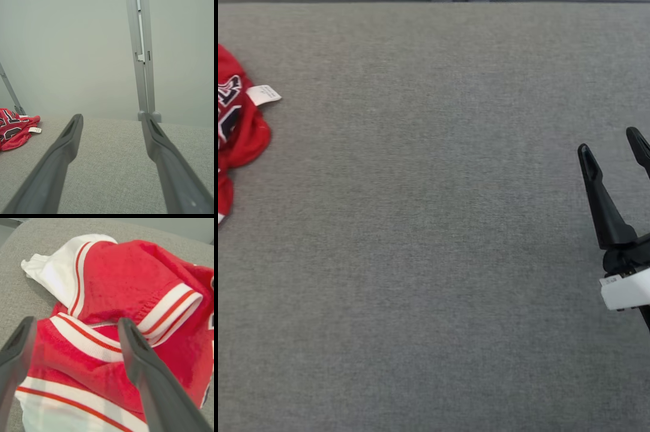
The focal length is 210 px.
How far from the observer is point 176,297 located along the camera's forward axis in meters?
0.154

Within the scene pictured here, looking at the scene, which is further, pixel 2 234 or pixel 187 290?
pixel 2 234

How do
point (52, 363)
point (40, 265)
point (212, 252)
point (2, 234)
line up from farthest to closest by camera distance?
point (2, 234), point (212, 252), point (40, 265), point (52, 363)

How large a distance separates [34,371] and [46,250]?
0.599ft

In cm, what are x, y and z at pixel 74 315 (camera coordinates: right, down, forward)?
(-2.8, -0.8, 17.9)

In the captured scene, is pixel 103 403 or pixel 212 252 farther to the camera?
pixel 212 252

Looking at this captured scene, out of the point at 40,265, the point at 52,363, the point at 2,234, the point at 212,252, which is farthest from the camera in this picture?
the point at 2,234

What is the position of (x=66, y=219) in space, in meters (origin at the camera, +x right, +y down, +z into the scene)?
(-0.063, -0.169, 0.311)

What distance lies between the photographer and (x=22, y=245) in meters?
0.274

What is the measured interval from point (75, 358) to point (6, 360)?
0.255 ft

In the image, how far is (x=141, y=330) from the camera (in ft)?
0.512

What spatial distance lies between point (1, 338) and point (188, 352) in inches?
6.97

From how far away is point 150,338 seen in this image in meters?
0.159

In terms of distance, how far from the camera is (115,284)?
157 millimetres

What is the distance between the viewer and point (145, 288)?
155mm

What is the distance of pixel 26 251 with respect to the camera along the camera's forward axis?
0.870ft

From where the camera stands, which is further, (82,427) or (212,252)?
(212,252)

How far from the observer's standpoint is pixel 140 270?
0.525 feet

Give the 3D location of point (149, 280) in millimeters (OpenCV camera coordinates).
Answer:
(31, -33, 158)

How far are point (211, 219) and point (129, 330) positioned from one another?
1.934ft

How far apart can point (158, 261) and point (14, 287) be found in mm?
166

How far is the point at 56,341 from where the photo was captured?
0.152 m

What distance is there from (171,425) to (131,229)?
0.300m
